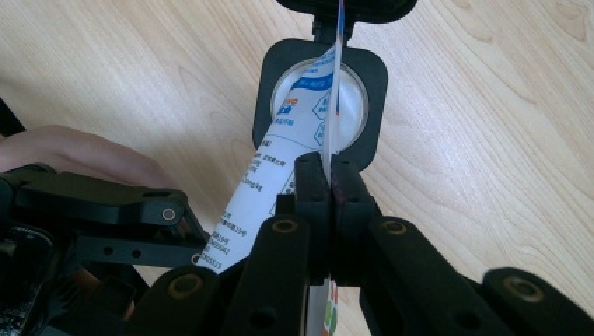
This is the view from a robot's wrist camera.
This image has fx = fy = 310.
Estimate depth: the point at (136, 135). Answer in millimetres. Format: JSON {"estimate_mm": 258}
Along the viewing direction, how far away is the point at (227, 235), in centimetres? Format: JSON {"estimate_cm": 12.7}
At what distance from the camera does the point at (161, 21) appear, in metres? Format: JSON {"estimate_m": 0.252}
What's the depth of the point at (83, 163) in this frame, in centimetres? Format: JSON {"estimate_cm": 14.9}
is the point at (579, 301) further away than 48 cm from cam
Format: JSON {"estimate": false}
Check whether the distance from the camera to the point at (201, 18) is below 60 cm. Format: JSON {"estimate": true}
